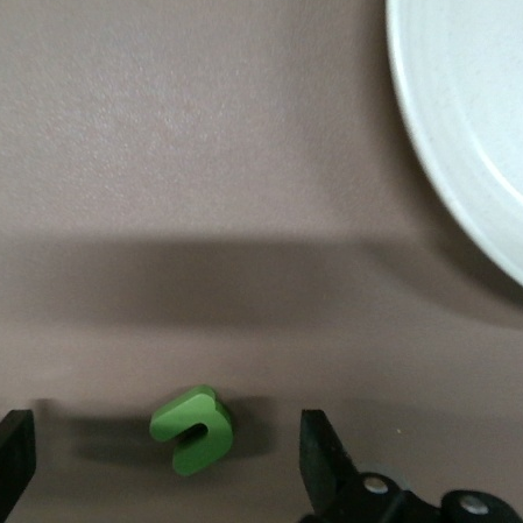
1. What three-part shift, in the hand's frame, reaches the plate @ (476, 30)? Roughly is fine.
97 millimeters right / 131 millimeters up / 14 millimeters back
